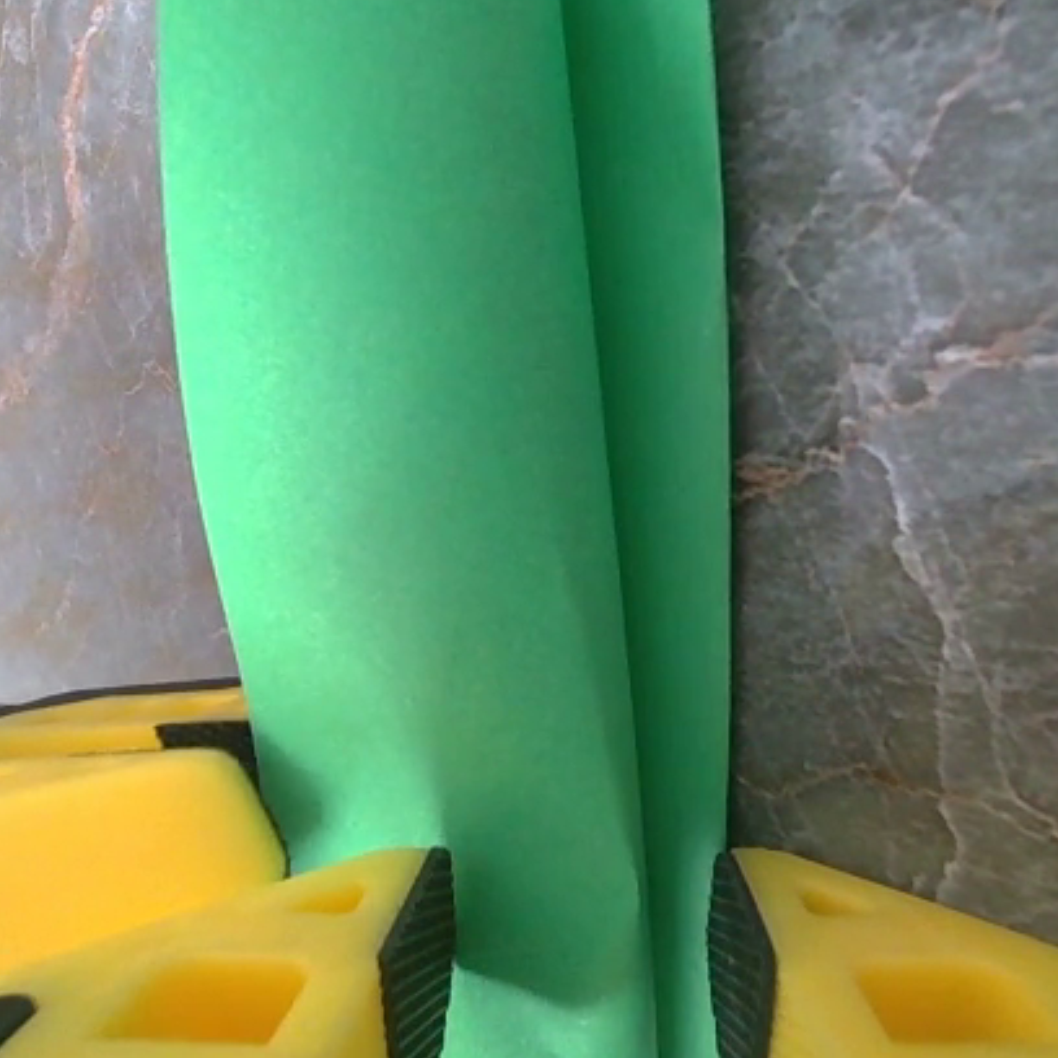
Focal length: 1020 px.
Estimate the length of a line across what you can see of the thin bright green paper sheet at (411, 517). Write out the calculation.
Real size ≈ 4.2 cm
Edges: (209, 526), (724, 505)
Apparent size = sqrt((724 - 209)^2 + (526 - 505)^2) = 515 px
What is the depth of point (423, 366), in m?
0.07
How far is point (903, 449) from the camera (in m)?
0.07
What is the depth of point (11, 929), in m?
0.09
